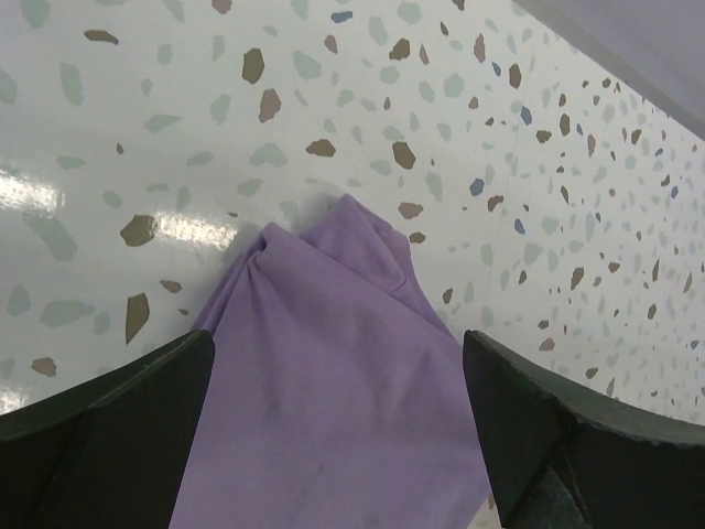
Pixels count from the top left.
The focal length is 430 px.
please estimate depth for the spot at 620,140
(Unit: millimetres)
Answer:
roughly 418 mm
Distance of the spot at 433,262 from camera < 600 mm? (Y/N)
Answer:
Y
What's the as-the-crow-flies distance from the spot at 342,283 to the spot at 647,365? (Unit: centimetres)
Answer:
roughly 40.4 cm
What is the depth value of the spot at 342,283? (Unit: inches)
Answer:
roughly 9.9 in
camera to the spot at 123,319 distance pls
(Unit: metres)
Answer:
roughly 0.222 m
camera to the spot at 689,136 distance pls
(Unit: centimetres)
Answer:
roughly 47.8 cm
